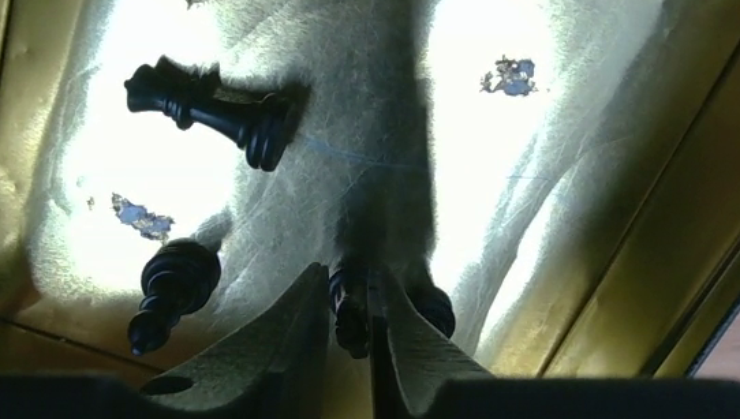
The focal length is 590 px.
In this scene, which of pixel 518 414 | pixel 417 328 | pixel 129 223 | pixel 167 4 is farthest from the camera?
pixel 129 223

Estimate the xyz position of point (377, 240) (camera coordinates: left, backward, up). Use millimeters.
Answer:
(-2, -164, -9)

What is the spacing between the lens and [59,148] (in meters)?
0.155

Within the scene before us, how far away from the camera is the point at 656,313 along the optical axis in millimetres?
137

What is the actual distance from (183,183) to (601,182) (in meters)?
0.112

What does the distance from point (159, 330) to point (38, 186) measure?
5.6 cm

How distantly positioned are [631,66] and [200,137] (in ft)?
0.366

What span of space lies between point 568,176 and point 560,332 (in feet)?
0.159

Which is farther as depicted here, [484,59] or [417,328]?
[484,59]

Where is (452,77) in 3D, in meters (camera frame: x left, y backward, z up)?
(-0.021, -0.147, 0.033)

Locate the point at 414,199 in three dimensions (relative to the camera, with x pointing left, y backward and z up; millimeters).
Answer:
(-12, -160, 3)

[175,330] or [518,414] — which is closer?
[518,414]

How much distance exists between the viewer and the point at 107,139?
0.154m

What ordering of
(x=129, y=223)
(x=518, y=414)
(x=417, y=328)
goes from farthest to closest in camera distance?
(x=129, y=223), (x=417, y=328), (x=518, y=414)

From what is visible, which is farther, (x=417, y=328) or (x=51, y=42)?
(x=51, y=42)

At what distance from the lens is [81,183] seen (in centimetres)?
15.9

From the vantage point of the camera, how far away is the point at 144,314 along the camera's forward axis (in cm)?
14.2

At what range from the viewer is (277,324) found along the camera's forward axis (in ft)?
0.328

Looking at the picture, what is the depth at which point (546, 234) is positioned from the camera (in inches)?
6.41

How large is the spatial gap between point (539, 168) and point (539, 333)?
0.052 meters

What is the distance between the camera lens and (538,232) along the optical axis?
0.163 meters

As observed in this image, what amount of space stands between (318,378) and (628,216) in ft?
0.317

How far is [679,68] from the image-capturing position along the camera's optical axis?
0.146 metres
